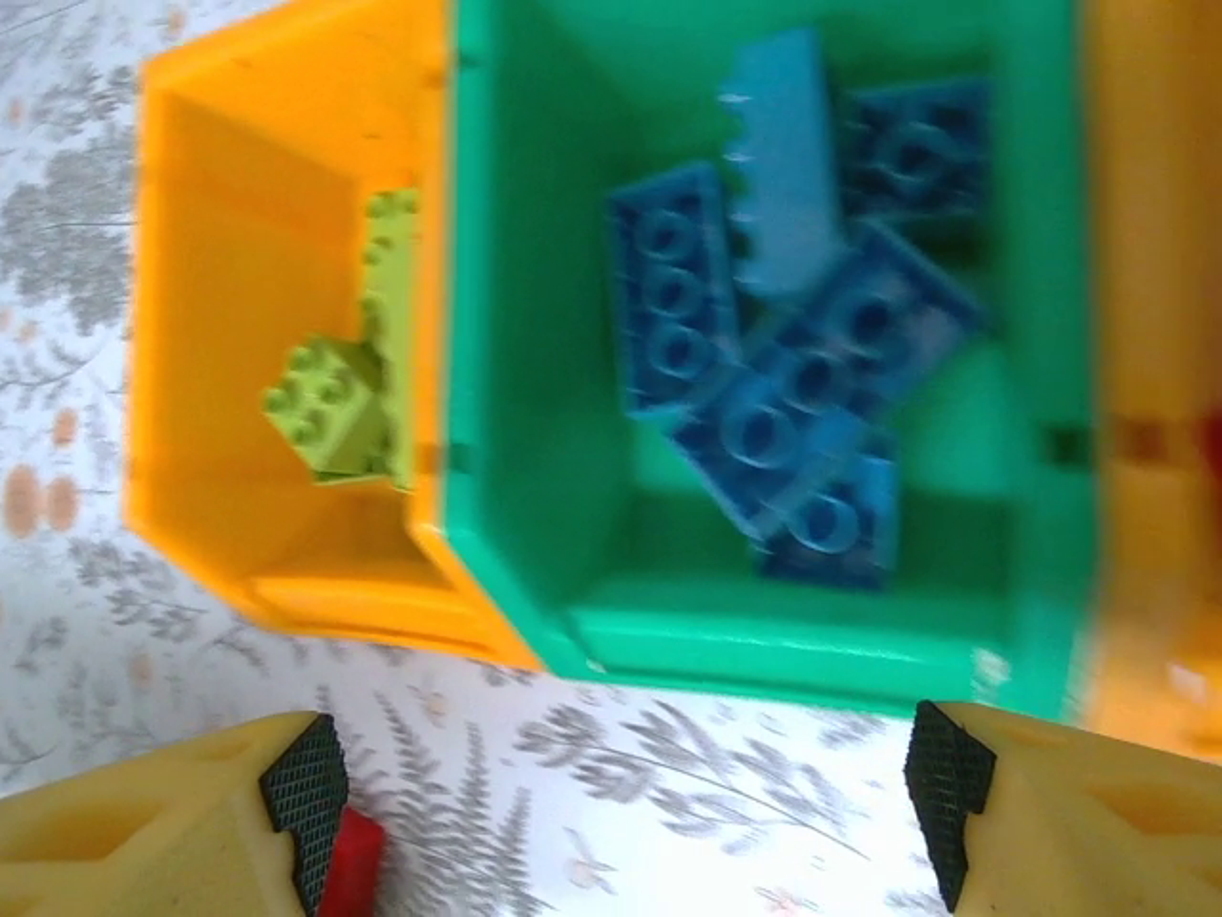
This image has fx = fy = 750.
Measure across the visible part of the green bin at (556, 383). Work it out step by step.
Actual size ≈ 11.7 cm
Edges: (451, 359), (1089, 359)
Size in the image = 1089 − 451 = 638 px
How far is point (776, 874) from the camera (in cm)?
20.4
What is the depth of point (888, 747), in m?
0.192
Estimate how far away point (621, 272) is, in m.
0.204
